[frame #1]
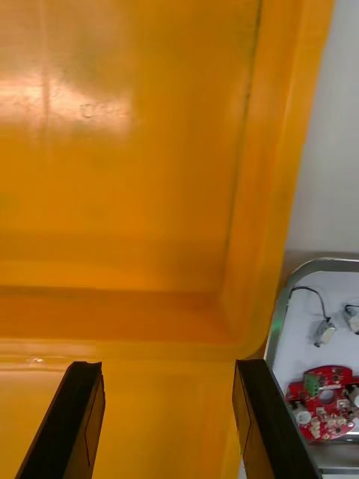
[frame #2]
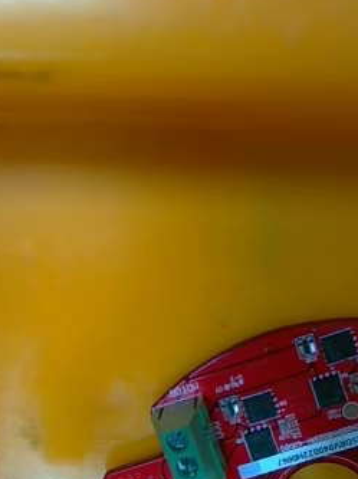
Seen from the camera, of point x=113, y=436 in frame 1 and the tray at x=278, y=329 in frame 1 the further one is point x=113, y=436 in frame 1.
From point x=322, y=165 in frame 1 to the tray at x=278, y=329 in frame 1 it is 0.152 m.
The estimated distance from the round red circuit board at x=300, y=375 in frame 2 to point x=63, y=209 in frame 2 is 0.055 m.
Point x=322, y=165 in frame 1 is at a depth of 0.246 m.
